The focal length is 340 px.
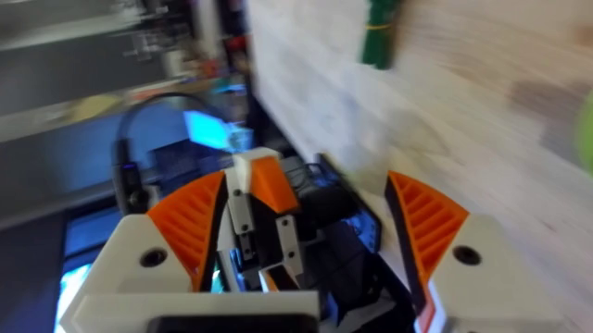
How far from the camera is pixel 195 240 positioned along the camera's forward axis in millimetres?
124

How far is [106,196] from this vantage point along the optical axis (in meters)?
2.89

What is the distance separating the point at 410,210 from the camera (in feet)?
0.49
